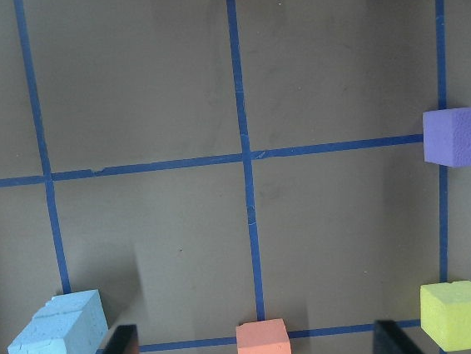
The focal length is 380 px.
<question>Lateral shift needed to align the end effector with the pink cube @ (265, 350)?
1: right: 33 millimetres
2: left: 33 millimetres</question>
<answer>1</answer>
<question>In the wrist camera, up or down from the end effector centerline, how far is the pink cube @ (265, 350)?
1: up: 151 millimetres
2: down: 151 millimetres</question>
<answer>2</answer>
